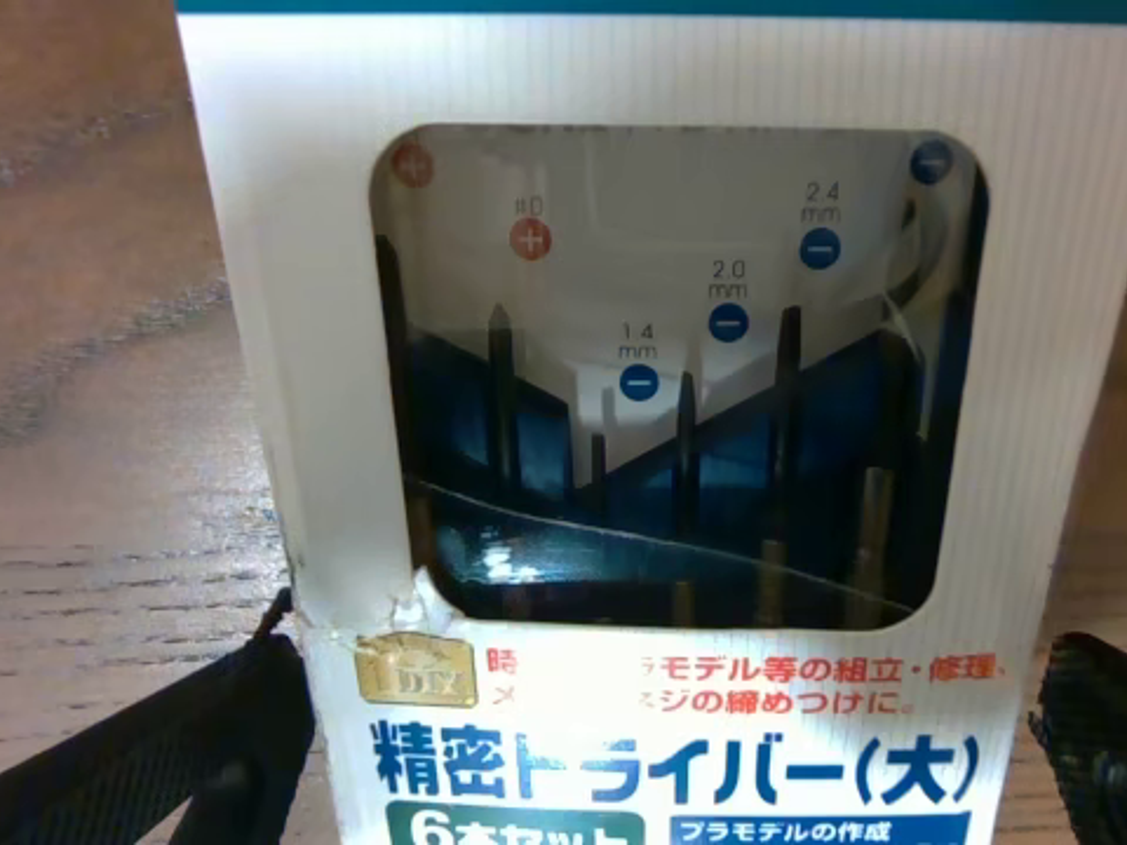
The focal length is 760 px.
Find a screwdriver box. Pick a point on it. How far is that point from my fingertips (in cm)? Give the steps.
Where the fingertips would meet: pixel (667, 699), depth ≈ 9.5 cm
Screwdriver box: pixel (679, 257), depth ≈ 7.6 cm
Forward = object depth − fingertip depth = 7.6 − 9.5 = -1.9 cm
Right of the fingertips ≈ 0.1 cm
Down from the fingertips ≈ -5.1 cm
Total distance = √(forward² + right² + down²) = √((-1.9)² + 0.1² + (-5.1)²) = 5.4 cm
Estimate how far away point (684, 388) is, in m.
0.079
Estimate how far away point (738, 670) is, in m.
0.074
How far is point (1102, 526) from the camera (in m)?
0.095
